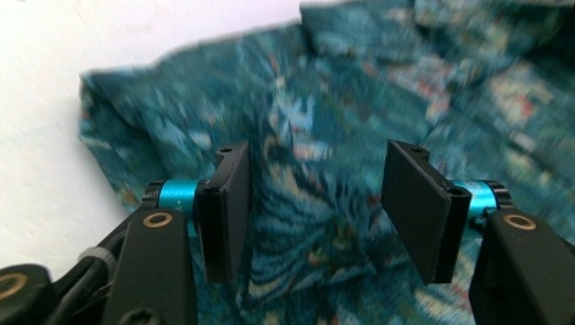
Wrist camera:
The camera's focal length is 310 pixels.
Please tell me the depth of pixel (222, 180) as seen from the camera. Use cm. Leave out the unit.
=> 8.0
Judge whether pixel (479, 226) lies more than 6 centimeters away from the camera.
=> yep
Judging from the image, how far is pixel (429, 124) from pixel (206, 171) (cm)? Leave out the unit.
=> 14.1
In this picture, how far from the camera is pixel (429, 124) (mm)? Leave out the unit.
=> 193
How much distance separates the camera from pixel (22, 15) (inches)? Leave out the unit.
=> 7.1
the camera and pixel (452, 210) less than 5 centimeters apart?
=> nope
